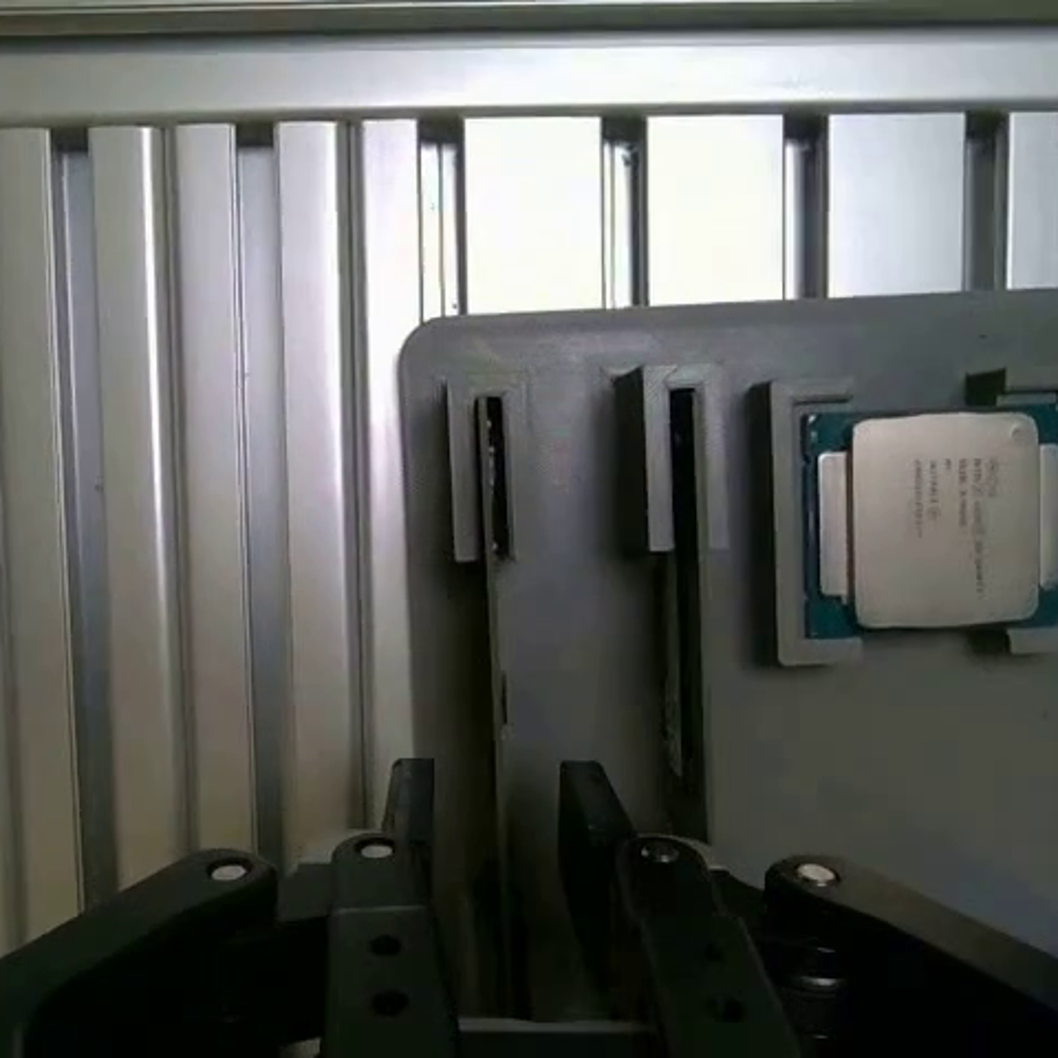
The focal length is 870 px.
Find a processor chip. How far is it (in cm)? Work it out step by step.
Location: (946, 486)
Edges: (945, 415), (945, 627)
Apparent size = 627 - 415 = 212 px
Physical size ~ 4.2 cm
Depth = focal length * physical size / apparent size = 870 * 4.2 / 212 = 17.2 cm
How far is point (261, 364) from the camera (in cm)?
19.1
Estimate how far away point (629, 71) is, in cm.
18.7
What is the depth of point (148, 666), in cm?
19.2
